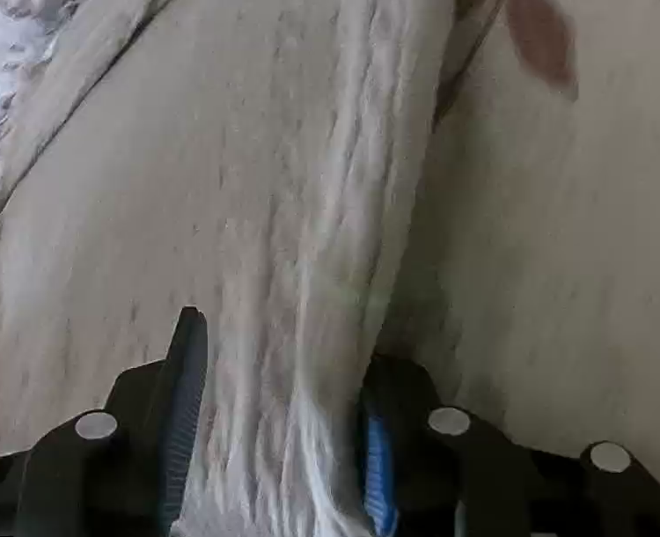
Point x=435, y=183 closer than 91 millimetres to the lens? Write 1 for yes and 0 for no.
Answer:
0
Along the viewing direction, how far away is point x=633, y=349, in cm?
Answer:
8.8 centimetres
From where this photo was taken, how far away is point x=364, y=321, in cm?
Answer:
11.7 centimetres
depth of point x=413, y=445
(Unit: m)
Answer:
0.090 metres
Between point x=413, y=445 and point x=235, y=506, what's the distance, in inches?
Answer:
2.9 inches
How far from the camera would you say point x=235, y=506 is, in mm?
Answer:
141 millimetres
